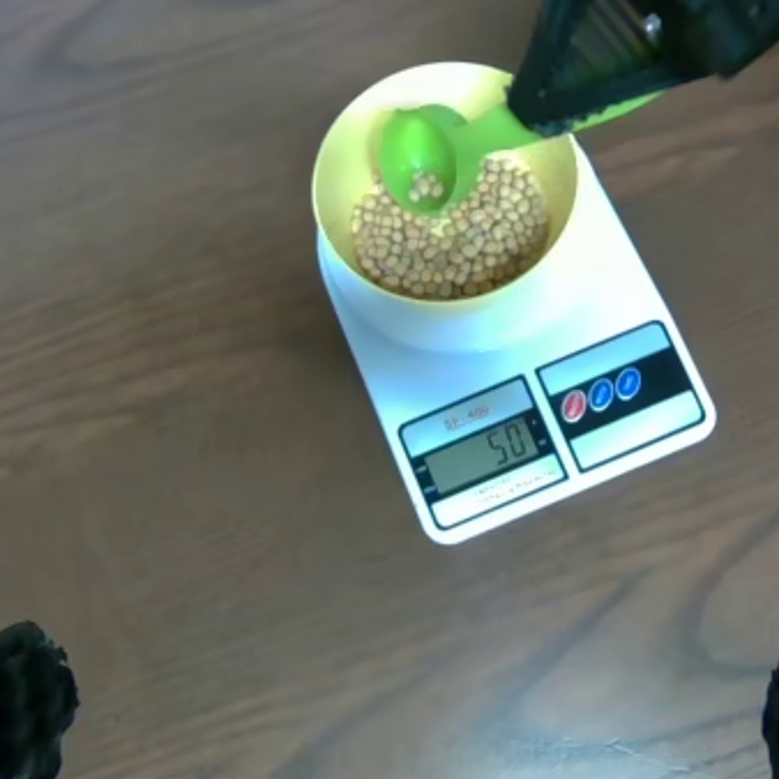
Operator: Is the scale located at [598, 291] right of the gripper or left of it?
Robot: right
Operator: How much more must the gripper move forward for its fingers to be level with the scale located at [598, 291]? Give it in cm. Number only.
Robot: 29.2
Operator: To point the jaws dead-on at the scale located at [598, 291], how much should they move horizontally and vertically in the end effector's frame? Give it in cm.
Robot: right: 8.6, down: 3.7
